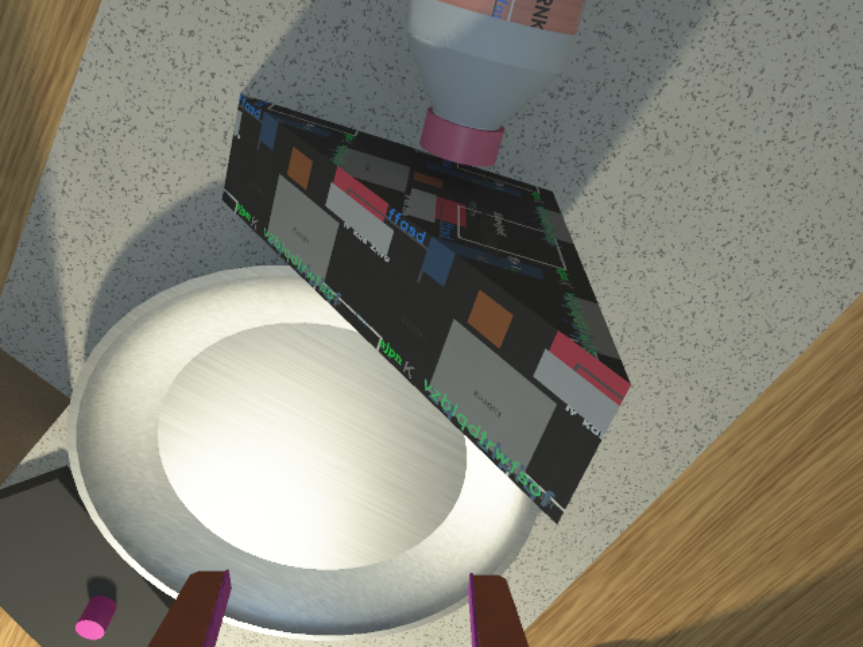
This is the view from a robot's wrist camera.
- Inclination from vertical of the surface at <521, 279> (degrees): 0
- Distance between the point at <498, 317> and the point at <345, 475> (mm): 209
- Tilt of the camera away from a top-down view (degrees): 28
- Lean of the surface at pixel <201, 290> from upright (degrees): 50
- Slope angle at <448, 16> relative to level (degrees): 32
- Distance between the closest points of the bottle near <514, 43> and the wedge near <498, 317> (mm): 10
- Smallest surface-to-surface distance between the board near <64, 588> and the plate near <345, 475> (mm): 15
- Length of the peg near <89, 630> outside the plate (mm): 17
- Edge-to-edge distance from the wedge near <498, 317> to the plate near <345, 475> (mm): 6
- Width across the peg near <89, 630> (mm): 17
